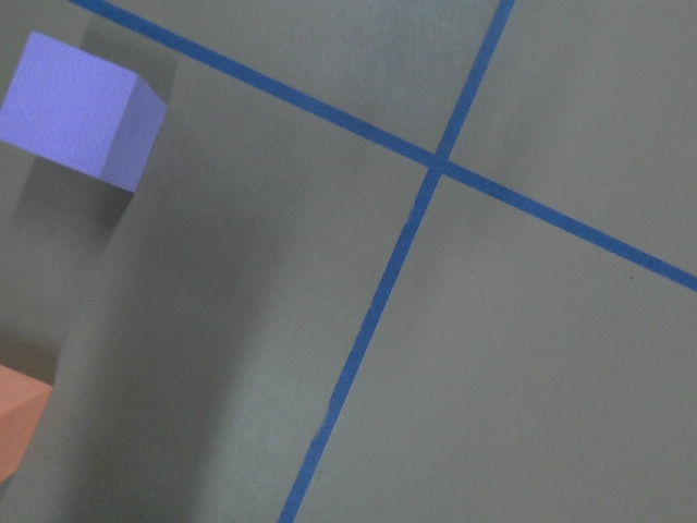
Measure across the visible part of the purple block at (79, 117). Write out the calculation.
Real span ~ 6.1 cm
Edges: (62, 163), (103, 60)
Span in pixels = sqrt((103 - 62)**2 + (163 - 60)**2) = 111 px
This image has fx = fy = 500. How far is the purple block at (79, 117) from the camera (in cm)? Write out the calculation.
Distance = focal length * real span / span in pixels = 500 * 6.1 / 111 = 27.5 cm
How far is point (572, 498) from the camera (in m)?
0.365
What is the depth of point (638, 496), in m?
0.370
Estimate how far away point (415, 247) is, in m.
0.352
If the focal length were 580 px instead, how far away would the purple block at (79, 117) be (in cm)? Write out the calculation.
Distance = focal length * real span / span in pixels = 580 * 6.1 / 111 = 31.9 cm
